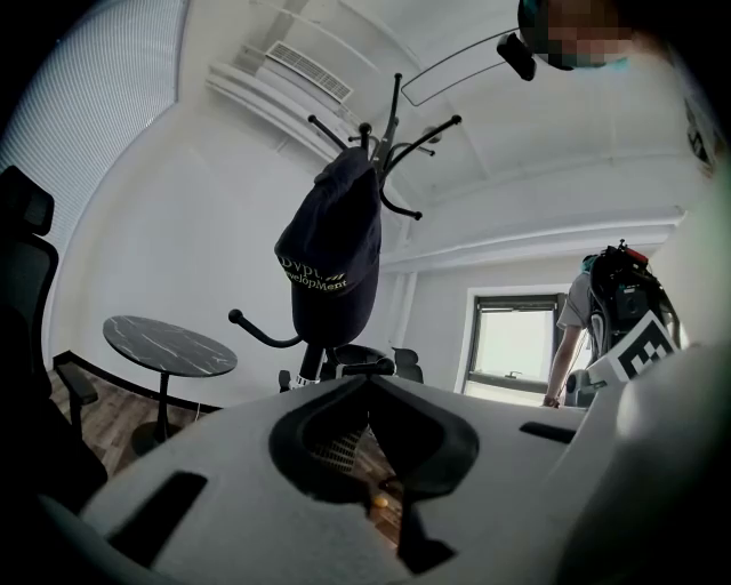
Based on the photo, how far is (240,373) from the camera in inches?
47.56

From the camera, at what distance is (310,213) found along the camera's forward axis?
0.14m

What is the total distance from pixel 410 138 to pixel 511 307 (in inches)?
90.87

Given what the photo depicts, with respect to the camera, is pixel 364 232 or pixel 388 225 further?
pixel 388 225

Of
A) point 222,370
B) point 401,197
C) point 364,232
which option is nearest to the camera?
point 364,232

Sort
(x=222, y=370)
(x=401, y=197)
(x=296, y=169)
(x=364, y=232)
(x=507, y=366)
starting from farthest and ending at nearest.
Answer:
(x=401, y=197), (x=296, y=169), (x=507, y=366), (x=222, y=370), (x=364, y=232)

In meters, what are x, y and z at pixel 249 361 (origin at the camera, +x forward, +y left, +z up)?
(1.275, 1.018, -0.614)

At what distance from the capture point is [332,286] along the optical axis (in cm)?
18.1

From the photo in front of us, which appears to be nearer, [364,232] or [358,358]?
[364,232]

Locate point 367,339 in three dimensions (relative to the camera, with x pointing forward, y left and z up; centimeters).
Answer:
(213.7, -0.7, -61.8)

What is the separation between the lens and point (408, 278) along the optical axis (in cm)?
214.0

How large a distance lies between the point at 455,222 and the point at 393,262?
38.15 inches

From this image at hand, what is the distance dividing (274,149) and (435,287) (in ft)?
8.16

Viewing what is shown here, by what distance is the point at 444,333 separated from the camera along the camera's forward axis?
173.2cm

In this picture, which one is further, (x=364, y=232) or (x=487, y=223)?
(x=487, y=223)

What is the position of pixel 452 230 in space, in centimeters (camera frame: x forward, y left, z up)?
(197.1, -108.1, 76.7)

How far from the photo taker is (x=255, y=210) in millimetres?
1388

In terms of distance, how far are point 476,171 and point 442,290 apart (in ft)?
5.45

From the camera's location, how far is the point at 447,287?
1.90m

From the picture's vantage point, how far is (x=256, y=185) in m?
1.39

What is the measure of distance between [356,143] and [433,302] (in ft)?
6.66

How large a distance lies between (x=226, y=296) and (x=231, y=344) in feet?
1.32

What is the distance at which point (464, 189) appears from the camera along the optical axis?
2024 millimetres
